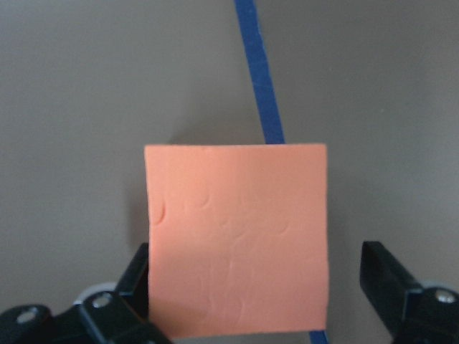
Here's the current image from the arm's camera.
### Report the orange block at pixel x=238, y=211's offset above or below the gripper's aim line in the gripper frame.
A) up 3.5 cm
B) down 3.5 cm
A

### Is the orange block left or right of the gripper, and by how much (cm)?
Left 0.9 cm.

